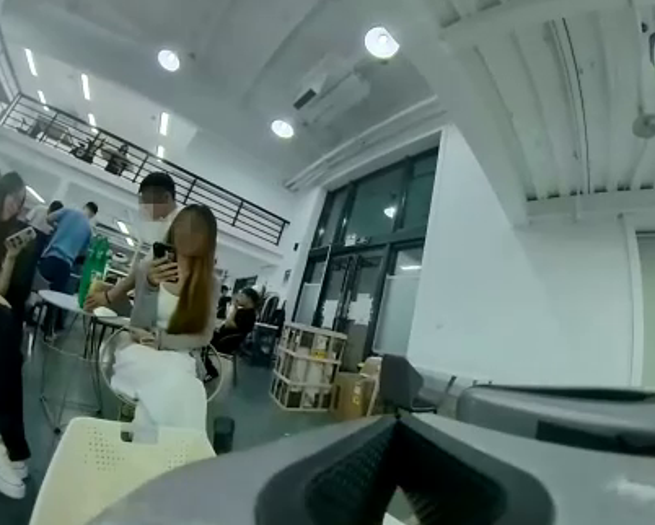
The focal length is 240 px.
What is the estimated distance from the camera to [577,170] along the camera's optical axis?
1395mm

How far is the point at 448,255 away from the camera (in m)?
2.722

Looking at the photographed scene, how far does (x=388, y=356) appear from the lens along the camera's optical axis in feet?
6.068

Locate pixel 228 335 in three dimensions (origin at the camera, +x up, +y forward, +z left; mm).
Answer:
(-832, 2881, 1198)

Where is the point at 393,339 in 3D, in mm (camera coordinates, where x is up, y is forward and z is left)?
(-1108, 3299, -916)

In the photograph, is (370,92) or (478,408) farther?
(370,92)

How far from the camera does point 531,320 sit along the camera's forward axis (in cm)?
172.6

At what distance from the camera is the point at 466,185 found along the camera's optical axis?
2.871 m

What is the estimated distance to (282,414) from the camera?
2.146m

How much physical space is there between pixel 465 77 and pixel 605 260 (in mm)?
1987

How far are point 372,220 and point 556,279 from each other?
135.96 inches

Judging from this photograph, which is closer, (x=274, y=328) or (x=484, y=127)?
(x=484, y=127)

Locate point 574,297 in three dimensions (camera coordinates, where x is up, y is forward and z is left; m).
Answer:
(-0.259, 1.479, -2.162)

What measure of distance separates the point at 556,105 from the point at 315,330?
2852 mm

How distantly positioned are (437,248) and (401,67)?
3325mm

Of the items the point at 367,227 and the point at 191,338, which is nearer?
the point at 191,338

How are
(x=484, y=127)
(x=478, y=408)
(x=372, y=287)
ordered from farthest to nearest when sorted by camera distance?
(x=372, y=287) → (x=484, y=127) → (x=478, y=408)

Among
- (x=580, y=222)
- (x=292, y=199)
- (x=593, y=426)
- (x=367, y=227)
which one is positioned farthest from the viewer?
(x=292, y=199)

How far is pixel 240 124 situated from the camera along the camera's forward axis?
5.735 metres

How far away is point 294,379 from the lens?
2.375m

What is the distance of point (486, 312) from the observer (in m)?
2.116

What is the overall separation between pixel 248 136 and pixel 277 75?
1918mm

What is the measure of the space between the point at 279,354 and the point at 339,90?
459.5 cm
